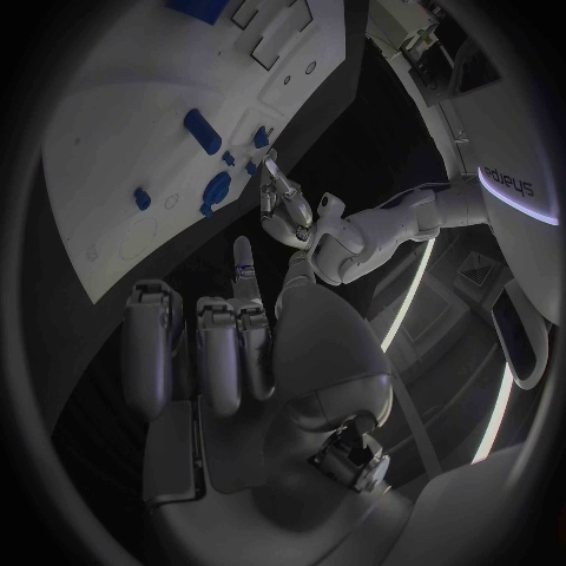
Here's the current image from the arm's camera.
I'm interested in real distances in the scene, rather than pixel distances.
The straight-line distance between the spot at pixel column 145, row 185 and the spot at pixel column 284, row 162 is 52.7 cm.
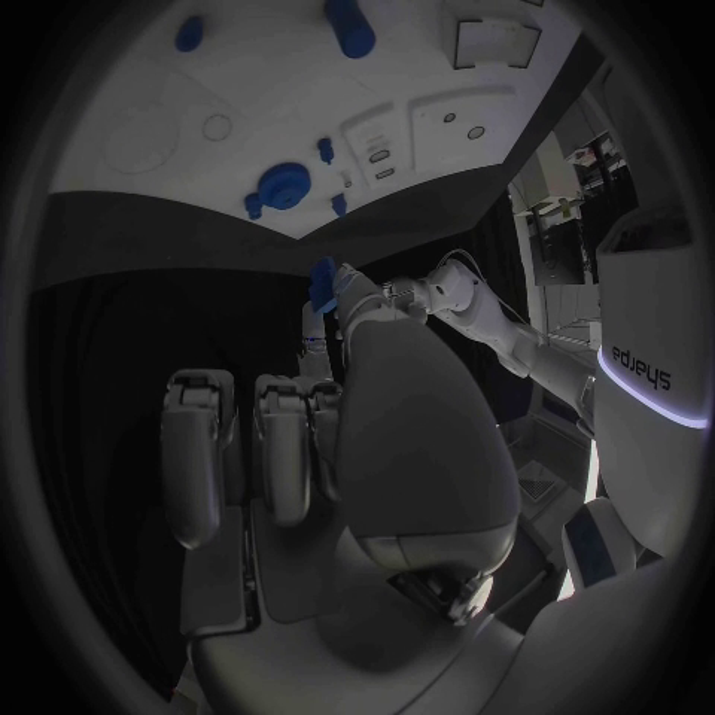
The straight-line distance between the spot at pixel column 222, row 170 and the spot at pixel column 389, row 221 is 35.7 cm.
